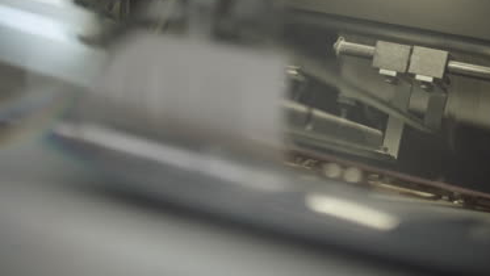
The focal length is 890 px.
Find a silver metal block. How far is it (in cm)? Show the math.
Pixel: (428, 62)
Endpoints: (410, 61), (445, 65)
Apparent size = √((445 - 410)² + (65 - 61)²) = 35 px
Real size ≈ 2.2 cm
Distance from the camera = focal length · real size / apparent size = 890 · 2.2 / 35 = 55.9 cm
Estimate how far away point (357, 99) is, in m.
0.559
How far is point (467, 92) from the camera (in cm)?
55.5
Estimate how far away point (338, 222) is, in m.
0.430
